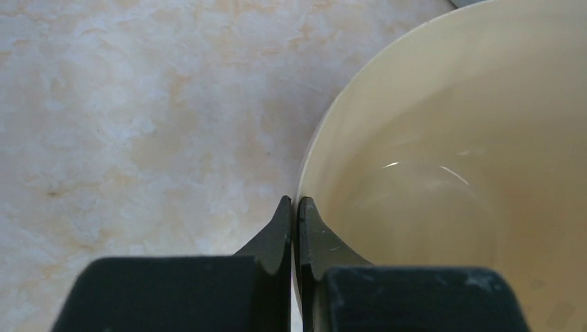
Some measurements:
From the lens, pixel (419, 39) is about 0.154m away.
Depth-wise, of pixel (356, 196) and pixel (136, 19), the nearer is pixel (356, 196).
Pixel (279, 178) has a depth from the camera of 0.354m.
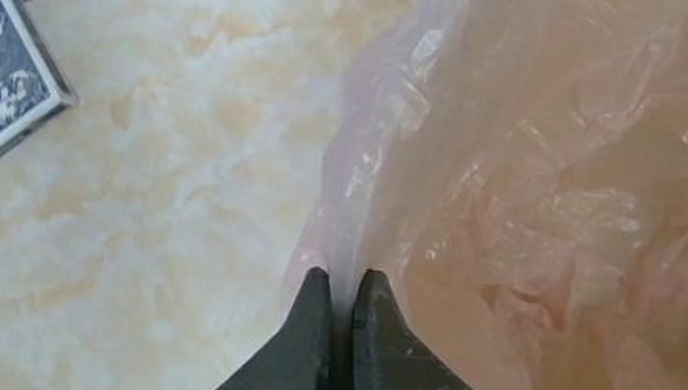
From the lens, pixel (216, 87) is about 0.415m away.
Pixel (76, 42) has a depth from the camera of 0.435m.
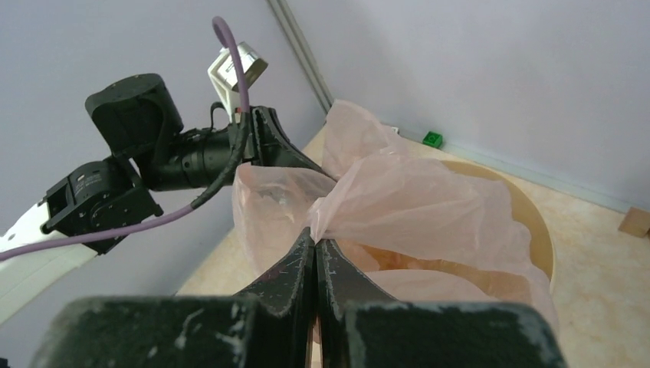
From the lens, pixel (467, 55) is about 0.539m away.
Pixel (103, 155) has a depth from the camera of 0.609m.
